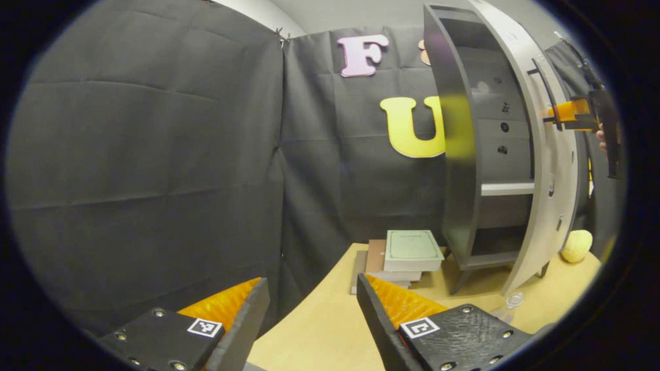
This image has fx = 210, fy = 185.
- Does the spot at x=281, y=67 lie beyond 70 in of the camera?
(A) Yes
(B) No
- B
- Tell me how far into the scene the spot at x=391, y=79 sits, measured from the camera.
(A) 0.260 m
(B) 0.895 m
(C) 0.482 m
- B
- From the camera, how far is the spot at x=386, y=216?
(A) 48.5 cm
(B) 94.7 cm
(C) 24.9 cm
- B
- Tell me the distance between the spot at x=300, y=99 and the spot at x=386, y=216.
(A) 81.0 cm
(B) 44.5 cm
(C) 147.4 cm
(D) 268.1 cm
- A
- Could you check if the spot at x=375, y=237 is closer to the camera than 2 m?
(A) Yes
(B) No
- A
